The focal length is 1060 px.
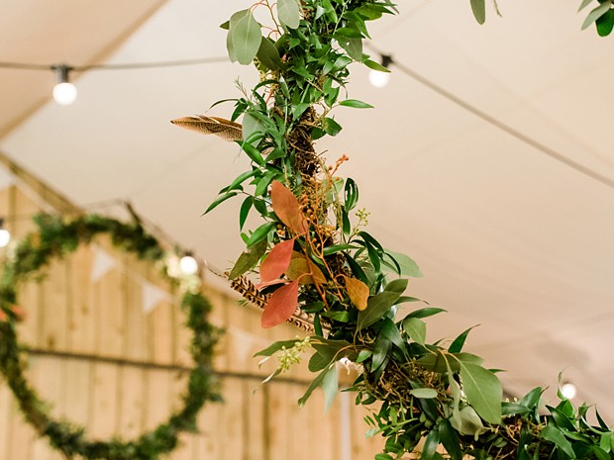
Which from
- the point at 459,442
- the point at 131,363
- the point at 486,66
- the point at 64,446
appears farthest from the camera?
the point at 131,363

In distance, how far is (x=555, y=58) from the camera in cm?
372

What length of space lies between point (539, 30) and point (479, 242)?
1469 mm

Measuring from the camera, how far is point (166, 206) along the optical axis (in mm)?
5472

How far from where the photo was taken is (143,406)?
581 centimetres

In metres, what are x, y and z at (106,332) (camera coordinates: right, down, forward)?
(-1.09, 0.56, 5.77)

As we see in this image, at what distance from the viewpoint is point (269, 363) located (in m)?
6.61

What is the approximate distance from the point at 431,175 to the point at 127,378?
2232mm

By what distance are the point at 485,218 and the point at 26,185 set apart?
2.58 metres

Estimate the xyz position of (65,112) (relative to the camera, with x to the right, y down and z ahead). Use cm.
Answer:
(-114, -56, 507)

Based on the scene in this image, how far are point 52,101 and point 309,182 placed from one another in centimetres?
421

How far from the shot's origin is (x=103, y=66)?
4.52m

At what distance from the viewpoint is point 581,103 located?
3876 mm

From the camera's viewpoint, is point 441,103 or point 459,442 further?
point 441,103

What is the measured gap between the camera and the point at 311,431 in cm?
632

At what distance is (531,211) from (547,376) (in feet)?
6.65

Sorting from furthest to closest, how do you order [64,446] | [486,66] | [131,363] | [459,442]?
1. [131,363]
2. [64,446]
3. [486,66]
4. [459,442]

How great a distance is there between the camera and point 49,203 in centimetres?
587

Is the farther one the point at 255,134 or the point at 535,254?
the point at 535,254

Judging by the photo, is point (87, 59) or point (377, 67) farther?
point (87, 59)

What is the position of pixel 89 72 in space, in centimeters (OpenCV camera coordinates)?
(-94, -68, 464)

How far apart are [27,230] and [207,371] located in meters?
1.42

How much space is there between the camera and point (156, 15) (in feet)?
13.7
